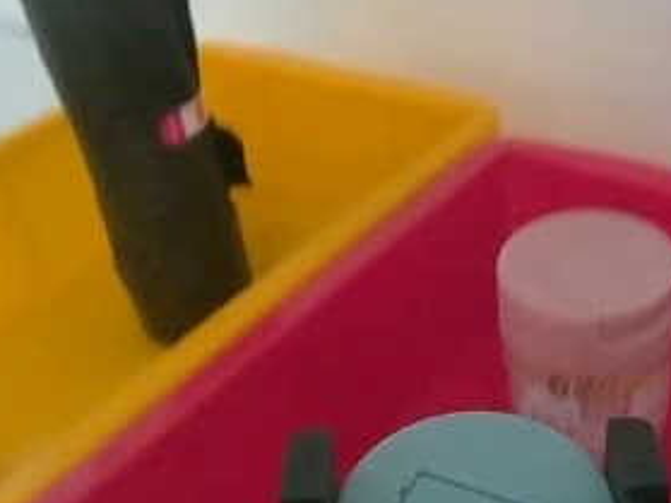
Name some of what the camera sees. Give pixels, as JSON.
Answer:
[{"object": "narrow white-and-red band", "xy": [181, 123]}]

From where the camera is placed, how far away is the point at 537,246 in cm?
25.5

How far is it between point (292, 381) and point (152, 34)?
118mm

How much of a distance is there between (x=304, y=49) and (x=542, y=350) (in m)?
0.284

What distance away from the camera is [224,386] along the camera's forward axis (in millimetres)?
252

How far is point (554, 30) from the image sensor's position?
0.381 metres

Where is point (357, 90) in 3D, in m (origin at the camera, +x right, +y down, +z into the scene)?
(0.009, -0.065, 0.386)

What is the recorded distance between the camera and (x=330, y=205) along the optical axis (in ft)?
1.385

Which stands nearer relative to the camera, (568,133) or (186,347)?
(186,347)

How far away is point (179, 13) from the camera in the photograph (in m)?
0.311

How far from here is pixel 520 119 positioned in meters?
0.417

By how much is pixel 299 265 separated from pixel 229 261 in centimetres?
7.5

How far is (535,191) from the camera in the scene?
328 millimetres

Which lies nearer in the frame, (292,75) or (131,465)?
(131,465)

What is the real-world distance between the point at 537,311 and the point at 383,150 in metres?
0.166

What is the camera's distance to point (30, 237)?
1.314 ft

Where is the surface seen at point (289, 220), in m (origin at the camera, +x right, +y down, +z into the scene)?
(-0.020, -0.014, 0.430)

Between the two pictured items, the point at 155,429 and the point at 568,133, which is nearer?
the point at 155,429
